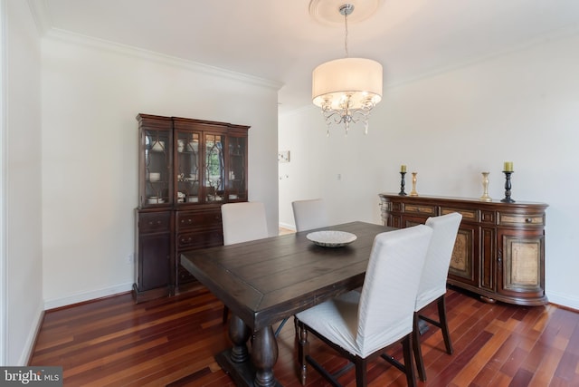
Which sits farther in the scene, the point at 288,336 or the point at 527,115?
the point at 527,115

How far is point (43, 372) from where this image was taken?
1741 millimetres

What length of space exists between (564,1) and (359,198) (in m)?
3.08

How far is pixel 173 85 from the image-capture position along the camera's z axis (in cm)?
322

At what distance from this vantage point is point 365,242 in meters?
2.16

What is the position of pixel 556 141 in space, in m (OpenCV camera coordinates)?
(2.60, -0.50, 2.64)

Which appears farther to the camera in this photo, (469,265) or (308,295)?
(469,265)

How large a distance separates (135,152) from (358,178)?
129 inches

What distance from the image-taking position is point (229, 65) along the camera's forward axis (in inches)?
133

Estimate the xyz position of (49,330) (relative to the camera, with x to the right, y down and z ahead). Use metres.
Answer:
(-2.00, 1.14, 2.27)

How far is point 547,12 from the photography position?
225cm

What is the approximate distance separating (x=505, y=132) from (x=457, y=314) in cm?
200

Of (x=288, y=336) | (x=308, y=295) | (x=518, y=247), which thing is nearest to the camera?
(x=308, y=295)

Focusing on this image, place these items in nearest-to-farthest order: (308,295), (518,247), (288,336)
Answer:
(308,295), (288,336), (518,247)

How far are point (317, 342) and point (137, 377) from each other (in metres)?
1.24

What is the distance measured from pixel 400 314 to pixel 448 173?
2628mm

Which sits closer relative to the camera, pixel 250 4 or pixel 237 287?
pixel 237 287

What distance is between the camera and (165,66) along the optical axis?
10.3 ft

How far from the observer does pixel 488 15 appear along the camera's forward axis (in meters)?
2.29

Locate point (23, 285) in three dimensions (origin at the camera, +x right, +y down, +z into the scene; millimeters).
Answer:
(-1889, 657, 1934)

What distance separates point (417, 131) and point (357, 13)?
211 cm

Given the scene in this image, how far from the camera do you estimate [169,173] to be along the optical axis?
9.76ft

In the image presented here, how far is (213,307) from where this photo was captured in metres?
2.65
